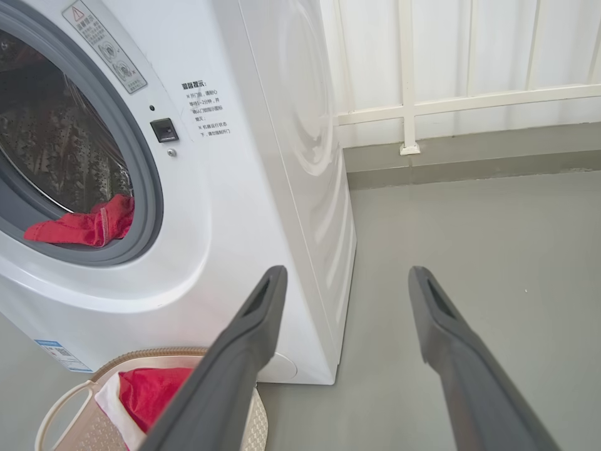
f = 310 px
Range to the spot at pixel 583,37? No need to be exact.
97 centimeters
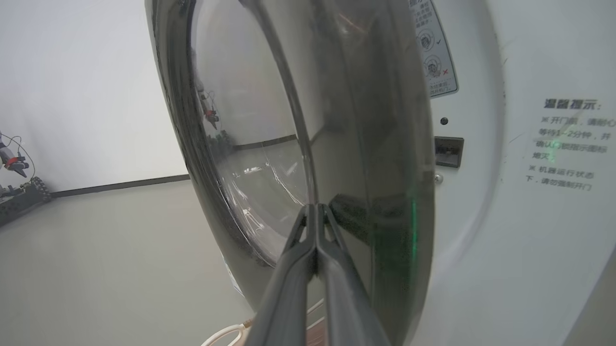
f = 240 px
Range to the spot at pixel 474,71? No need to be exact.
17 centimeters
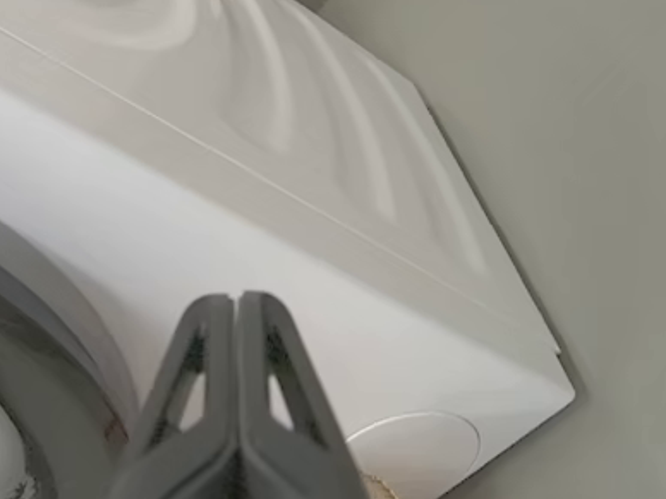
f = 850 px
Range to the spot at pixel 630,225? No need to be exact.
72 centimeters
